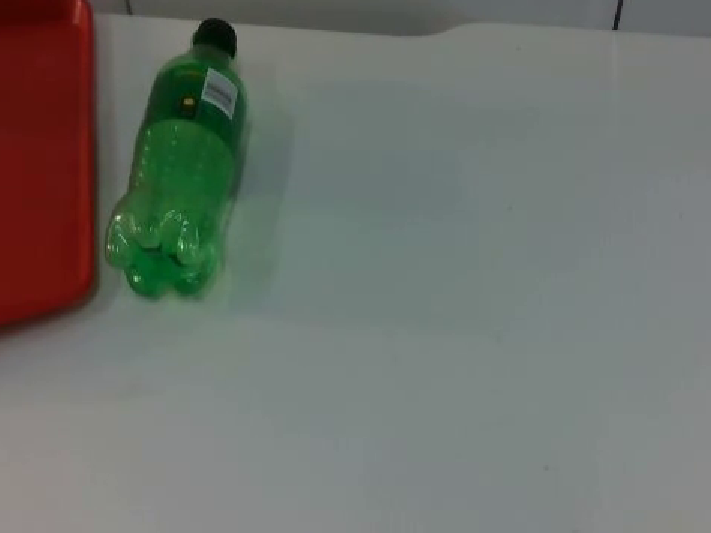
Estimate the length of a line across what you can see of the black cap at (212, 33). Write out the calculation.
Actual size ≈ 2.7 cm
Opposite edges: (198, 28), (236, 41)
Size in the image = √((236 − 198)² + (41 − 28)²) = 40 px
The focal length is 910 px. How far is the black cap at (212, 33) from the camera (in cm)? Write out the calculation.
Distance from the camera = focal length × actual size / size in the image = 910 × 2.7 / 40 = 61.4 cm
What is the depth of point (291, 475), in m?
0.45
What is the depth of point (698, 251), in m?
0.54
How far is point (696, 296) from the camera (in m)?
0.52
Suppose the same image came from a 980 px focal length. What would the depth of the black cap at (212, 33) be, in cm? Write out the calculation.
Distance from the camera = focal length × actual size / size in the image = 980 × 2.7 / 40 = 66.2 cm
